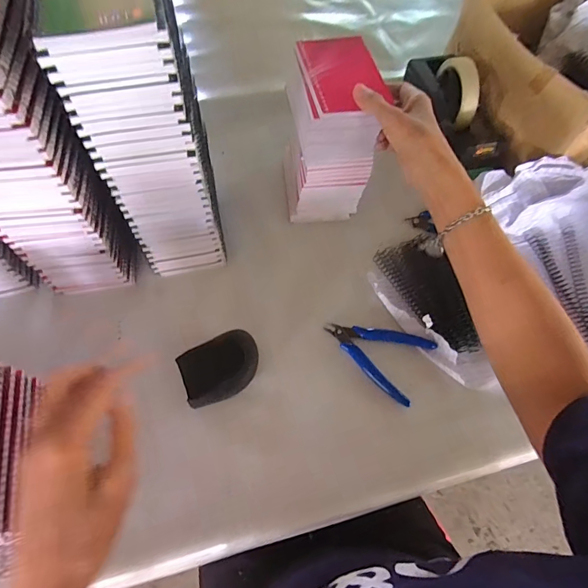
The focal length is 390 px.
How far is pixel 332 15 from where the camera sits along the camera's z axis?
77.5 cm

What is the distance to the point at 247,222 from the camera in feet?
1.751

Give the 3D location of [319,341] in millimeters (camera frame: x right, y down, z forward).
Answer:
(29, 55, 455)

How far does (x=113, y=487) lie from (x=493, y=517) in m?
1.131

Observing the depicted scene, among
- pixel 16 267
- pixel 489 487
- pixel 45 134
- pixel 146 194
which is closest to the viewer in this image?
pixel 45 134

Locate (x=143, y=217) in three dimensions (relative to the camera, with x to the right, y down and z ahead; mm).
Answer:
(-159, -81, 415)

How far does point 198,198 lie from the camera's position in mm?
406

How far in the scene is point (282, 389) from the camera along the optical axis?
0.425 m

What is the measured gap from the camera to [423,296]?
48.9 cm

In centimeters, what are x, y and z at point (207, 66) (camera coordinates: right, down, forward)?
(-16.4, -42.8, 74.1)

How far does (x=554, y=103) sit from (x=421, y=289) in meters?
0.258

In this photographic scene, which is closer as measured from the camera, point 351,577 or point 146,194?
point 351,577

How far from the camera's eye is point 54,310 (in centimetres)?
46.6

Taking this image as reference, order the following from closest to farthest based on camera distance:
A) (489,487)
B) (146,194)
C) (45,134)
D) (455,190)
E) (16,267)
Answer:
(45,134) < (455,190) < (146,194) < (16,267) < (489,487)

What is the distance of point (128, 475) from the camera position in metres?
0.257

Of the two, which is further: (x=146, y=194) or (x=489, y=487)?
(x=489, y=487)

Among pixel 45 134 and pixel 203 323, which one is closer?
pixel 45 134

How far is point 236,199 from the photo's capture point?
21.63 inches

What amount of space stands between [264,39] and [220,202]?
44.2 centimetres

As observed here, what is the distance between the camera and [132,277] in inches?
19.37

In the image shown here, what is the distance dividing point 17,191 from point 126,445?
0.241 m

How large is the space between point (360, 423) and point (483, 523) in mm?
903

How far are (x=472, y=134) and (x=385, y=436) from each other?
0.397 m
